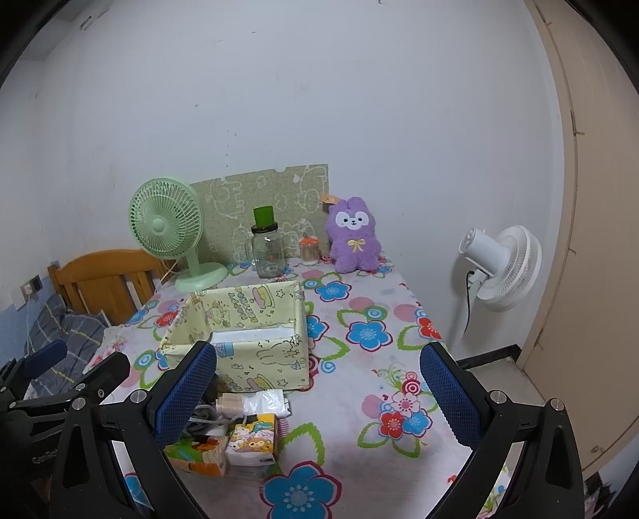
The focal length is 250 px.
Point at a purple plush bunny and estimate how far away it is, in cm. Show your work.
Location: (356, 247)
Edges: (330, 239), (374, 231)
Span in the image = √((374 - 330)² + (239 - 231)²) = 45 px
True span ≈ 12.0 cm
Depth = focal length × true span / span in the image = 250 × 12.0 / 45 = 66.7 cm
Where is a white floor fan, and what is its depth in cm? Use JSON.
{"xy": [509, 260], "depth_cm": 56.9}
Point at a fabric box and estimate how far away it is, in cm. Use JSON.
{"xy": [254, 325], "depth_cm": 42.6}
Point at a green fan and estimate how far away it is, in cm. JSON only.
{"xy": [165, 211], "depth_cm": 48.1}
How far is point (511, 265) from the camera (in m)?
0.55
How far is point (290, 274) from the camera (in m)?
0.66
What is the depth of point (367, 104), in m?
0.59
